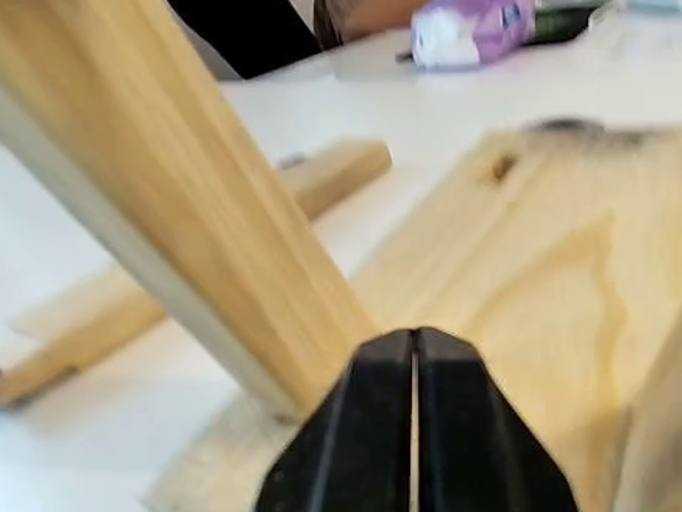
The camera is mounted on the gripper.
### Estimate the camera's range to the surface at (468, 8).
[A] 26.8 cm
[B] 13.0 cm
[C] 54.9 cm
C

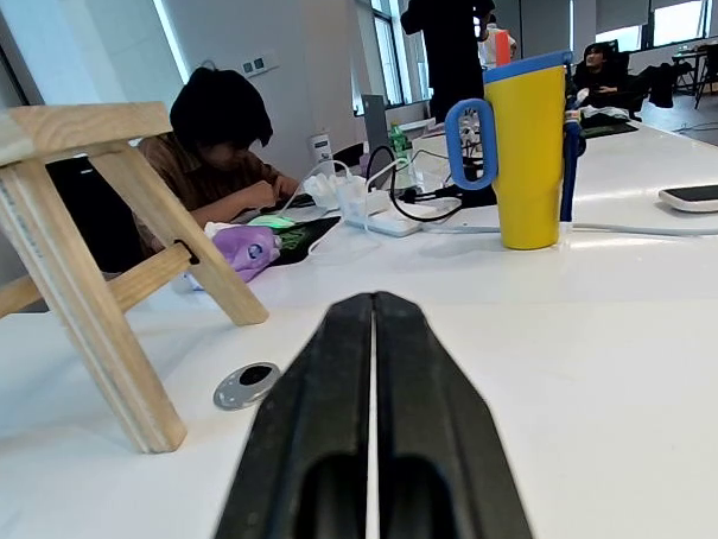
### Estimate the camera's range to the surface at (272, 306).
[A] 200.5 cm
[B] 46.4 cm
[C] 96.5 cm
B

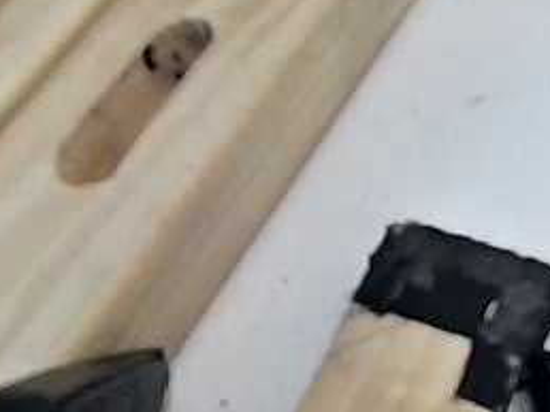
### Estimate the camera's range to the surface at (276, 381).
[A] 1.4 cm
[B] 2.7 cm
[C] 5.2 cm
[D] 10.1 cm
D

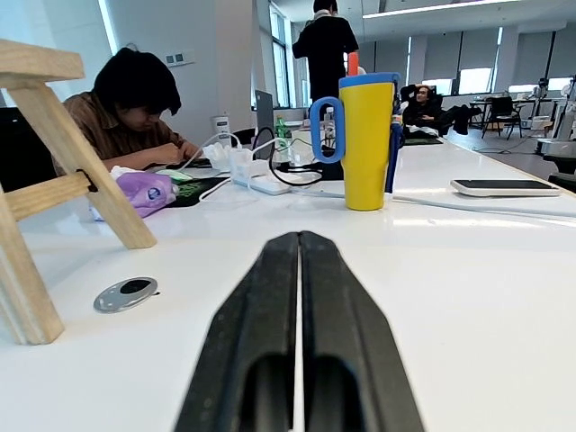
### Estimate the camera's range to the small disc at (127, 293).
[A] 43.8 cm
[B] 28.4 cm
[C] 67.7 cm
B

